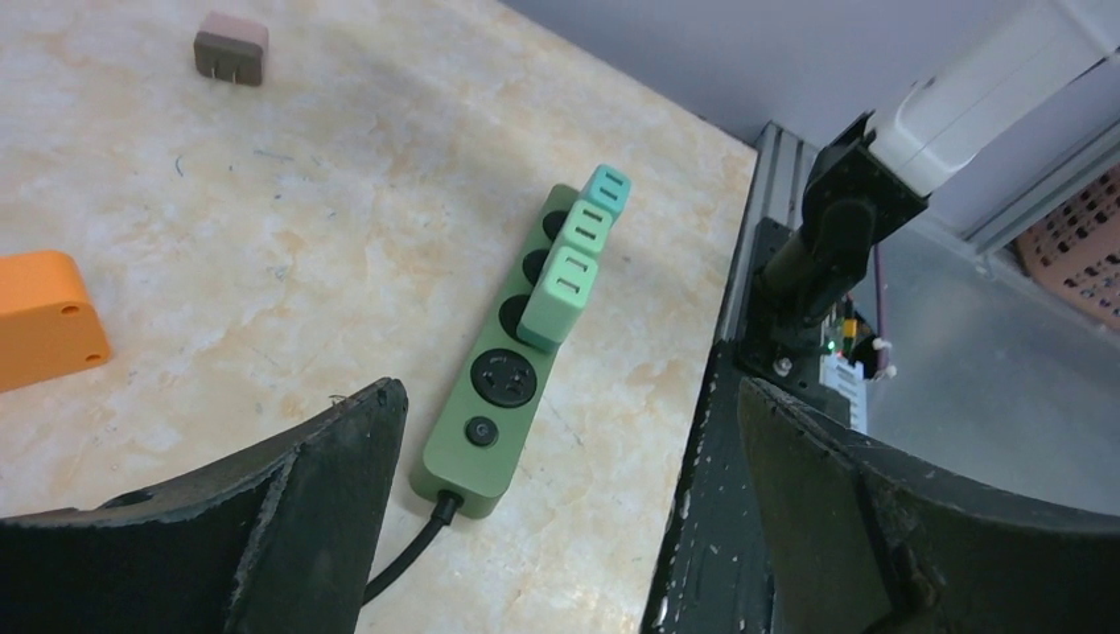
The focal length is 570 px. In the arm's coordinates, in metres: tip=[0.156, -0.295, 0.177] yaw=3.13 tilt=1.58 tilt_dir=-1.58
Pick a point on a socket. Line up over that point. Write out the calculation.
Socket: pixel (468, 468)
Spot straight below the gripper: (453, 574)
Gap right in the image ≈ -0.003 m
Gap up in the image ≈ 0.039 m
Image right, in the arm's axes = (cos(yaw), sin(yaw)) = (cos(3.13), sin(3.13)) = (-1.000, 0.012)
Image up, in the arm's axes = (-sin(yaw), cos(yaw)) = (-0.012, -1.000)
Move = gap right × image right + gap up × image up = -0.003 × (-1.000, 0.012) + 0.039 × (-0.012, -1.000) = (0.003, -0.039) m
New position = tip + move = (0.156, -0.295) + (0.003, -0.039) = (0.159, -0.334) m
Distance to move = √(0.003² + (-0.039)²) = 0.039 m
Lined up already (within 0.02 m)? 0.039 ≥ 0.02, so no
